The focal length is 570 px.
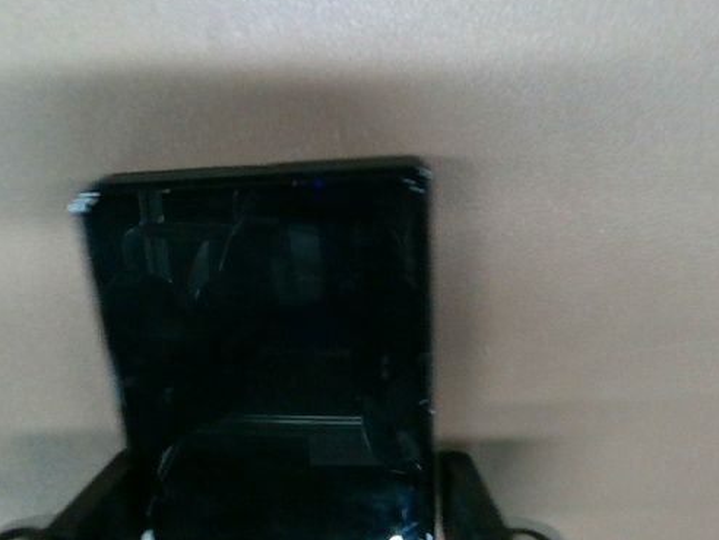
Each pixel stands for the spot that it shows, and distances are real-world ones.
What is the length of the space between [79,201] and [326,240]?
0.05 meters

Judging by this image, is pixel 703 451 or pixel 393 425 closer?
pixel 393 425

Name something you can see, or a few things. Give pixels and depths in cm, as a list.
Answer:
- black slab (268, 335): 11.7 cm

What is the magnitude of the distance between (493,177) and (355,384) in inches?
2.03

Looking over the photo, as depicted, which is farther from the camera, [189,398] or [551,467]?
[551,467]

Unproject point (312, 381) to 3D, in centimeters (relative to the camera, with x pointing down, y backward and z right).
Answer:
(2.4, -12.1, -1.0)

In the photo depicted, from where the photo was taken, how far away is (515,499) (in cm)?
15.0

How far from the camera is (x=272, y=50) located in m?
0.11

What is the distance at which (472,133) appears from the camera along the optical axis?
0.373 ft

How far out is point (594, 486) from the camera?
0.15m

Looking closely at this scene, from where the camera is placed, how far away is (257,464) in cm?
12.8

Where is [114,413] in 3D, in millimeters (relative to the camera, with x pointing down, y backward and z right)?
(35, -135, -59)

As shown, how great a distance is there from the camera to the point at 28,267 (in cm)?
11.9

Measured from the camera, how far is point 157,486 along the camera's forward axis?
0.13 m

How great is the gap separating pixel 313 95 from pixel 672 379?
107 mm

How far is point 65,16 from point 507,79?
85mm

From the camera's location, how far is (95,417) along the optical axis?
13.5 cm
